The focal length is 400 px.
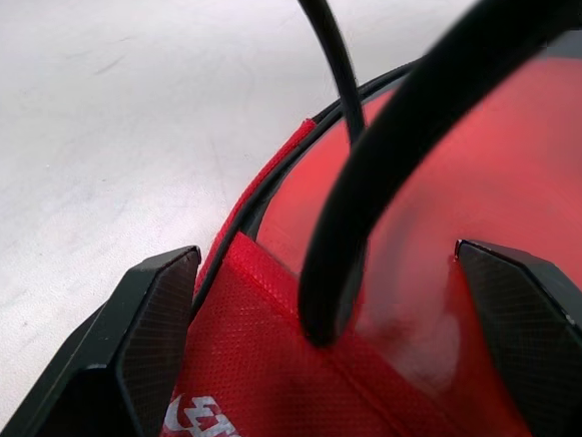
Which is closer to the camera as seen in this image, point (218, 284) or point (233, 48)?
point (218, 284)

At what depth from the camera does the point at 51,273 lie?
0.130 metres

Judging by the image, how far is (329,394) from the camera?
82 millimetres

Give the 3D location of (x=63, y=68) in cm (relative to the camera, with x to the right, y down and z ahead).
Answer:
(-11.5, -7.6, 19.7)

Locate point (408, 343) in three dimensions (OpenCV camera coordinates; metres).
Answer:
(0.027, 0.029, 0.091)

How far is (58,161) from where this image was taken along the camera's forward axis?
15.9 centimetres

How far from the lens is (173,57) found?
19.0cm

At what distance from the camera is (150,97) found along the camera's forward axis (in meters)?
0.176

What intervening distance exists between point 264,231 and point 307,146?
0.032 m

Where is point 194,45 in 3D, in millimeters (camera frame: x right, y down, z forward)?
(-47, -85, 194)

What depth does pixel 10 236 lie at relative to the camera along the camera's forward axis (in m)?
0.140

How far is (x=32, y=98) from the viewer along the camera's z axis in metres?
0.186

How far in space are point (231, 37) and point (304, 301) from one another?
16.6 cm

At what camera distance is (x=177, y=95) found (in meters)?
0.174

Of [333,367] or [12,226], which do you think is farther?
[12,226]

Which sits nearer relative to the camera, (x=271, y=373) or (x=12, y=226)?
(x=271, y=373)

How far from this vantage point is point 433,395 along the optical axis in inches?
3.29

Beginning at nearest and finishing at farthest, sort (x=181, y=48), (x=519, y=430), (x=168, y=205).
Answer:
1. (x=519, y=430)
2. (x=168, y=205)
3. (x=181, y=48)

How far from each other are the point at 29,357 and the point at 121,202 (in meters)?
0.057

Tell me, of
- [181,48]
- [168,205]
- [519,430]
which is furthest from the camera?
[181,48]

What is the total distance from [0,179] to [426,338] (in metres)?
0.168

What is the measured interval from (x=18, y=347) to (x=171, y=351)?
0.069 meters

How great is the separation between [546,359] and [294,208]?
6.4 centimetres
